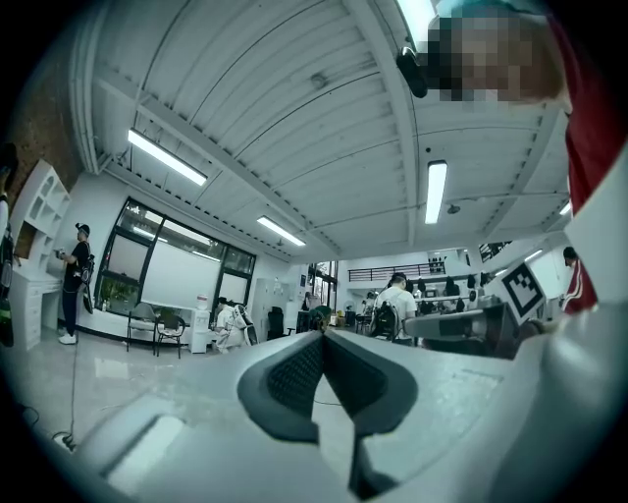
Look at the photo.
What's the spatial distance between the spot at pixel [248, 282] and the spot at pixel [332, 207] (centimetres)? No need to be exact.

302 cm

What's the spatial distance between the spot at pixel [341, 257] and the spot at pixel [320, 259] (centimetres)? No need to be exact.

66 cm

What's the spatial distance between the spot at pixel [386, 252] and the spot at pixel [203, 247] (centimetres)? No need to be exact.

448 cm

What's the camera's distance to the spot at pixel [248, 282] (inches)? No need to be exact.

152 in

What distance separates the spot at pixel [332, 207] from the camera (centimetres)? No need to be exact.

249 cm

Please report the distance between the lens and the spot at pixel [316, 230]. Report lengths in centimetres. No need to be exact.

318 cm

